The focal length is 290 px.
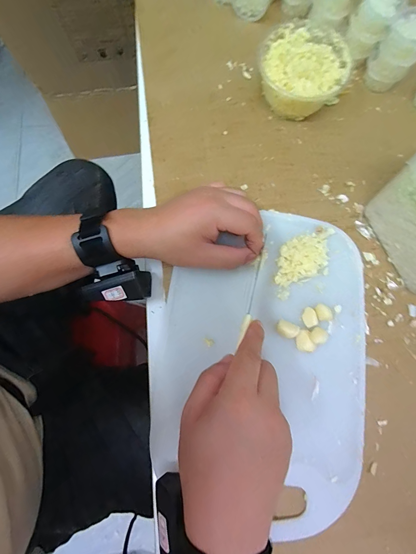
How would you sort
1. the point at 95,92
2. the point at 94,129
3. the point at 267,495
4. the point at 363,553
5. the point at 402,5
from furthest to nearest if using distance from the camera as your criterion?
the point at 94,129
the point at 95,92
the point at 402,5
the point at 363,553
the point at 267,495

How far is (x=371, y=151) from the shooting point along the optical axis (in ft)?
1.208

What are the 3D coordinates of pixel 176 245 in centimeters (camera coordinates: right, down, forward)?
(-3.0, -3.1, 28.2)

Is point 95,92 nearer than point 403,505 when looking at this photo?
No

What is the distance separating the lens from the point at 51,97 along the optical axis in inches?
36.26

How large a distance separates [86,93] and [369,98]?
0.879 metres

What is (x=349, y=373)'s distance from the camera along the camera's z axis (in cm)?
29.7

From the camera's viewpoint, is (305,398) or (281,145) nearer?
(305,398)

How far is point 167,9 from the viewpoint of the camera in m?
0.419

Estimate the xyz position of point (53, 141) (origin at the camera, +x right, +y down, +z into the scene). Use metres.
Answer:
(-0.634, -0.557, 1.181)

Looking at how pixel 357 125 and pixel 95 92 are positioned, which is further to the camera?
pixel 95 92

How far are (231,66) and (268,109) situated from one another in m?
0.087

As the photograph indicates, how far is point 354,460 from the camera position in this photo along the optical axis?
27.6cm

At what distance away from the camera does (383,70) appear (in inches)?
14.42

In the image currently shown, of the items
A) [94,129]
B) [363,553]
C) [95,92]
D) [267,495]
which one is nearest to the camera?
[267,495]

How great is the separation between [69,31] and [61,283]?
778mm

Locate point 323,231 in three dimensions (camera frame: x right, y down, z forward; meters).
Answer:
(0.134, -0.053, 0.333)

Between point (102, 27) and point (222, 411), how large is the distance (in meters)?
0.946

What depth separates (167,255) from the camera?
289 millimetres

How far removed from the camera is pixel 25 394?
0.346m

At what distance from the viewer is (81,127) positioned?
104.0 cm

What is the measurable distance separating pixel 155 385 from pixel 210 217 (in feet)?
0.584

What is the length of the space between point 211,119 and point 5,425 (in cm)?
41.9
